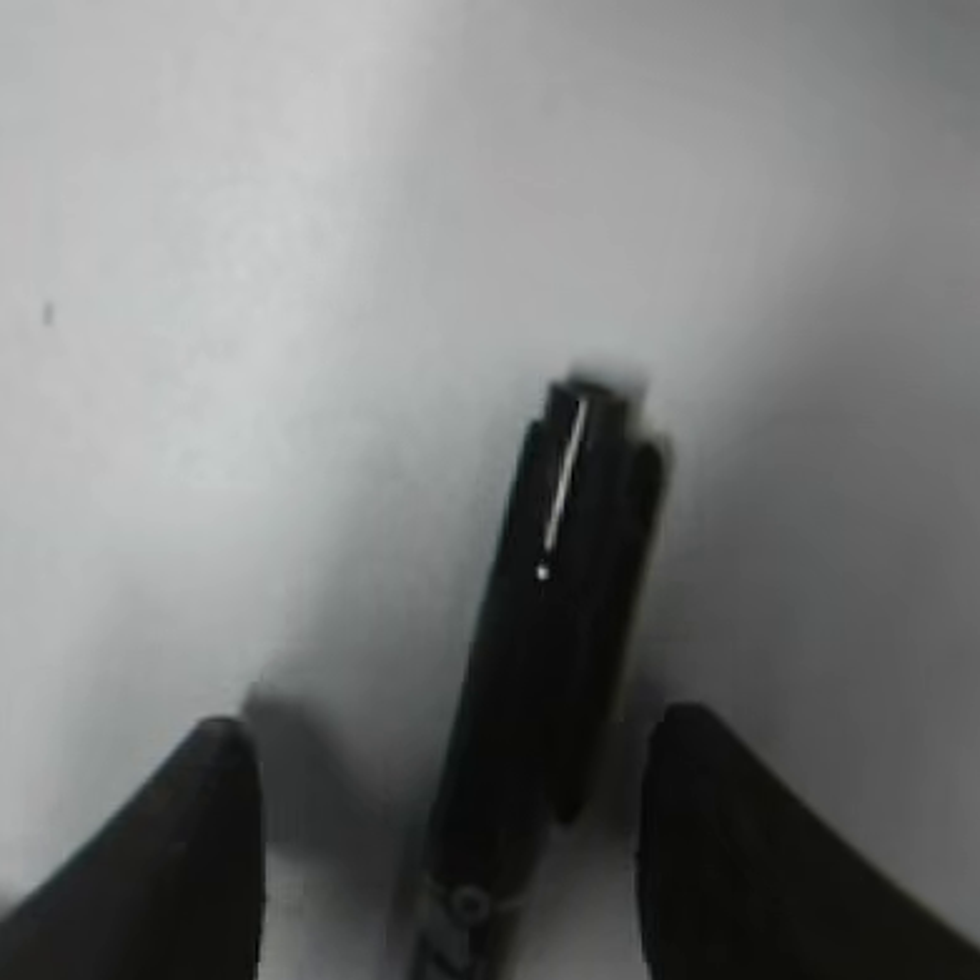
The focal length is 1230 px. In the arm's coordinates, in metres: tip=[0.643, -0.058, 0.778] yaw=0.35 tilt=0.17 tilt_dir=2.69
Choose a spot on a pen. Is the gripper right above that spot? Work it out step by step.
Pen: at (545, 652)
Going straight down, the gripper lands at: (459, 816)
Offset right in the image ≈ 0.008 m
Offset up in the image ≈ 0.020 m
Image right, in the arm's axes = (cos(yaw), sin(yaw)) = (cos(0.35), sin(0.35)) = (0.939, 0.343)
Image up, in the arm's axes = (-sin(yaw), cos(yaw)) = (-0.343, 0.939)
Move = offset right × image right + offset up × image up = 0.008 × (0.939, 0.343) + 0.020 × (-0.343, 0.939) = (0.001, 0.022) m
Target = tip + move = (0.643, -0.058) + (0.001, 0.022) = (0.644, -0.036) m
Distance to move = √(0.001² + 0.022²) = 0.022 m
Lined up (within 0.02 m)? 0.022 ≥ 0.02, so no
